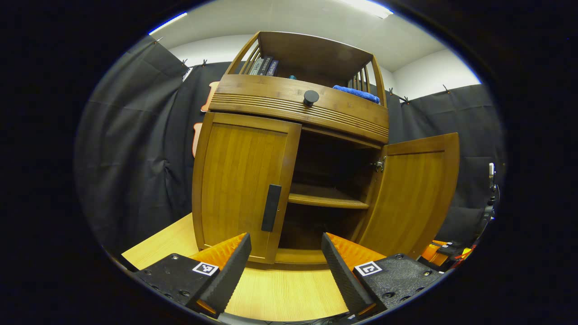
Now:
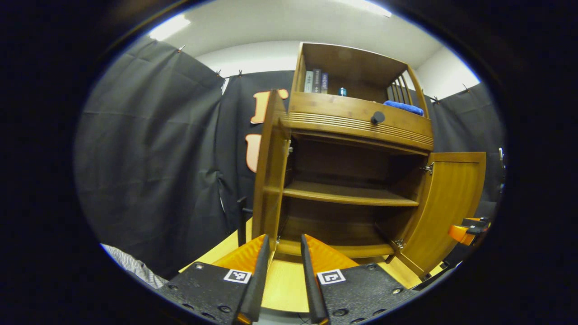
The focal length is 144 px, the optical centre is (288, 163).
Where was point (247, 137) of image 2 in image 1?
[195, 125]
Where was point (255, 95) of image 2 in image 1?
[211, 84]
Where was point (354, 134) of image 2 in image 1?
[280, 116]
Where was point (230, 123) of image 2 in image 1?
[182, 111]
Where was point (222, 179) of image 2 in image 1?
[169, 169]
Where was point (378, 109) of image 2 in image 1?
[317, 90]
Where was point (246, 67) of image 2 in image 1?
[212, 57]
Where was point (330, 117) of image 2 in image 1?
[255, 98]
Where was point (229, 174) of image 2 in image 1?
[177, 163]
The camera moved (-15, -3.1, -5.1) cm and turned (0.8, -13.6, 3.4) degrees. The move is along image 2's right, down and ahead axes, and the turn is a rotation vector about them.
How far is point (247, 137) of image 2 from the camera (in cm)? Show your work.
Same point in image 1: (195, 125)
Lens distortion: too large to triangulate
Estimated depth ≈ 104.0 cm
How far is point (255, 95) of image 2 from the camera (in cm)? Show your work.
Same point in image 1: (211, 84)
Lens distortion: too large to triangulate
Estimated depth ≈ 101.1 cm
